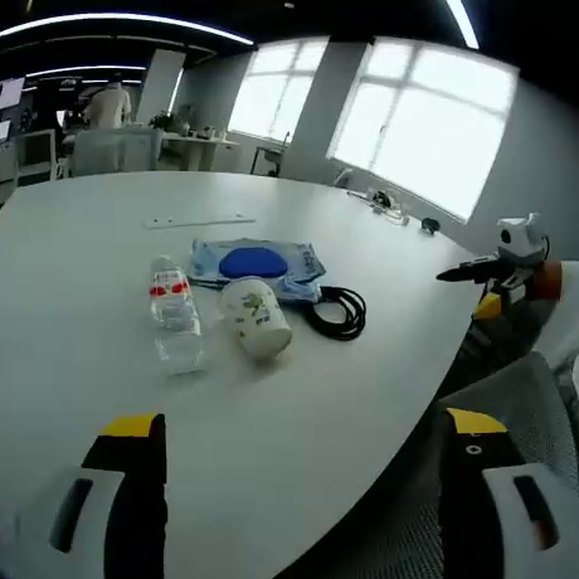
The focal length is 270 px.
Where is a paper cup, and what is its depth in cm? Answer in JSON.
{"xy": [248, 302], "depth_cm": 29.1}
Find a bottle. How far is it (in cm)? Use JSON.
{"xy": [175, 315], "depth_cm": 24.7}
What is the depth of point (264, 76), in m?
3.047
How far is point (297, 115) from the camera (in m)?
2.894
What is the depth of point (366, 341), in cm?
39.4
